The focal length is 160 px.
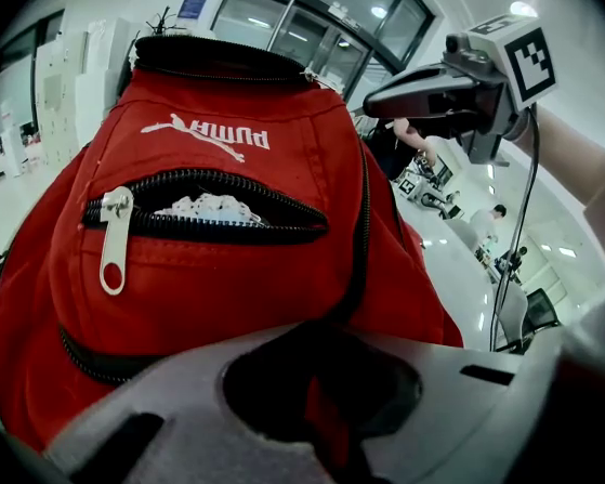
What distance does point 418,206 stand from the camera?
0.558m

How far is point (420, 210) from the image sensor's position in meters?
0.554

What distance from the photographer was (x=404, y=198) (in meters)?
0.554

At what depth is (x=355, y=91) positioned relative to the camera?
7.828 ft

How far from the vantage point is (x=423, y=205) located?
537 millimetres
